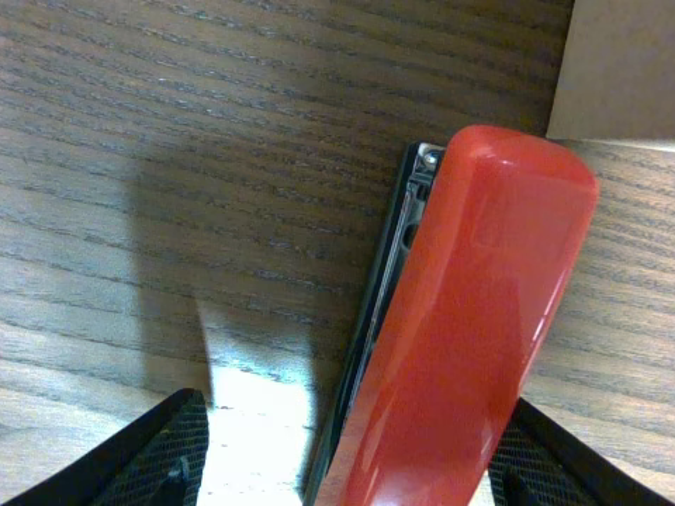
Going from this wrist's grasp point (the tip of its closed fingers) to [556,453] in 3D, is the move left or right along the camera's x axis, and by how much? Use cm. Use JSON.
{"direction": "right", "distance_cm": 3.2}

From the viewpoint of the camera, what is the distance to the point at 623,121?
0.070 metres

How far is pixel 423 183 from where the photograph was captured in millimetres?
86

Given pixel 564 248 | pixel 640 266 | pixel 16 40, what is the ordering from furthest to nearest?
pixel 640 266 > pixel 16 40 > pixel 564 248

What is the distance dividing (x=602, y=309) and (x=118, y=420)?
0.111 m

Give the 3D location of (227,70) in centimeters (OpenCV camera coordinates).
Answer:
(-2.0, -3.3, 8.4)

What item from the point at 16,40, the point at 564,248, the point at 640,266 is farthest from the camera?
the point at 640,266

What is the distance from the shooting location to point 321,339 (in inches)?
3.88

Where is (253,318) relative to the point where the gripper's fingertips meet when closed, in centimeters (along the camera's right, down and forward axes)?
(-1.8, -2.0, 0.1)

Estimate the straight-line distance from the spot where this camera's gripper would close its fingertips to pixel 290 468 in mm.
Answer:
23

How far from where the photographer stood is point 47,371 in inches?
3.77

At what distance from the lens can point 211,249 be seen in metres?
0.092

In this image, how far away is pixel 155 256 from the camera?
3.60 inches

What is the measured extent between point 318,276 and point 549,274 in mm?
49

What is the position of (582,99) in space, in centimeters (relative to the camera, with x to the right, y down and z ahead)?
(4.4, -2.8, 8.1)

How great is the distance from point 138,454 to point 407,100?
7.6 cm

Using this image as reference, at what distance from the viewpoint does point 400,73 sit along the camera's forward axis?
0.283 ft

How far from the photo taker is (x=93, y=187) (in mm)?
87

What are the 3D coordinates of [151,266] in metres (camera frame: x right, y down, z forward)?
(-0.037, 0.003, 0.092)

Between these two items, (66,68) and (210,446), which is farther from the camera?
(210,446)

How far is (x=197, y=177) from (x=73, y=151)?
2.3 centimetres

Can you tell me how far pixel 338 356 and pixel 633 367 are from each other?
0.071m

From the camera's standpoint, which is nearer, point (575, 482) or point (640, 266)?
point (575, 482)

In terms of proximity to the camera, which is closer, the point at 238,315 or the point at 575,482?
the point at 575,482

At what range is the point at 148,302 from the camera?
94 mm

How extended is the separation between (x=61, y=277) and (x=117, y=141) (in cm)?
3.0

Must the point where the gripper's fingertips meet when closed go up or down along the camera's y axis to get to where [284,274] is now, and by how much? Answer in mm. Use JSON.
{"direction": "up", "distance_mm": 29}
